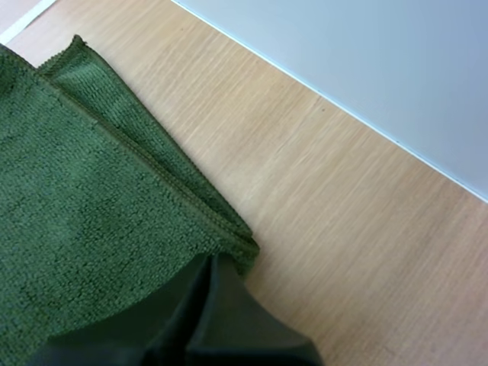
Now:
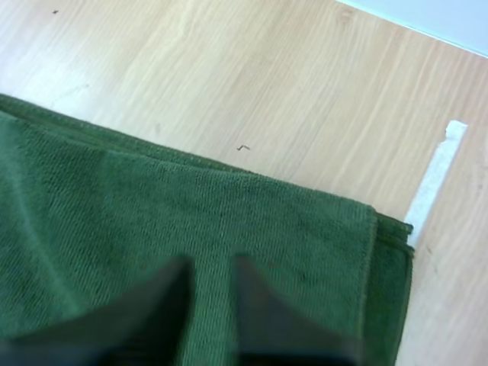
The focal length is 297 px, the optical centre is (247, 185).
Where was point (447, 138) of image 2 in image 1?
out of view
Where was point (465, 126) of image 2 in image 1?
out of view
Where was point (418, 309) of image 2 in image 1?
out of view
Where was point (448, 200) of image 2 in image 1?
out of view
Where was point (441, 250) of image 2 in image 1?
out of view
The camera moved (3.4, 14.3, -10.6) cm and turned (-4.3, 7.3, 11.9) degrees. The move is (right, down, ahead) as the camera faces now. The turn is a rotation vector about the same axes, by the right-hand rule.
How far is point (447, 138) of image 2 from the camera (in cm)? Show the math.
Same point in image 1: out of view, so can't triangulate
Estimated depth ~ 21.0 cm
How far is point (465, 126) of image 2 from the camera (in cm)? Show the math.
Same point in image 1: out of view, so can't triangulate
Estimated depth ~ 21.0 cm
